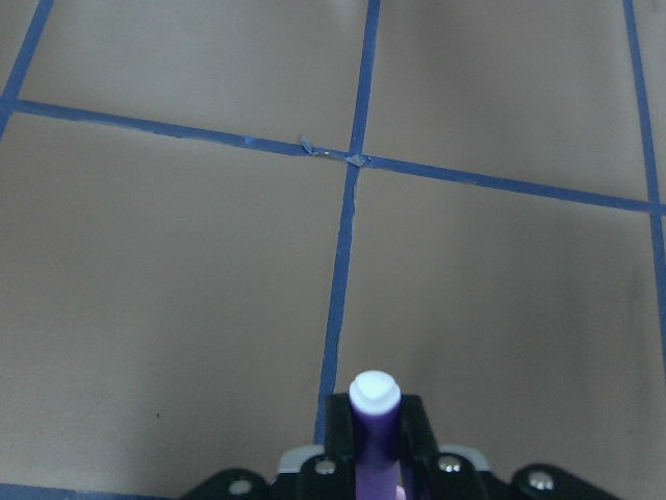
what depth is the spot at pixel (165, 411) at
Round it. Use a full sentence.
The depth of the spot at pixel (165, 411) is 29 cm.

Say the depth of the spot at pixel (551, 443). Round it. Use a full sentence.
Seen from the camera, the spot at pixel (551, 443) lies at a depth of 31 cm.

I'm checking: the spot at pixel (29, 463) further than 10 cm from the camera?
Yes

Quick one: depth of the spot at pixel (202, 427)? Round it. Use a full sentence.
Along the camera's viewing axis, the spot at pixel (202, 427) is 29 cm out.

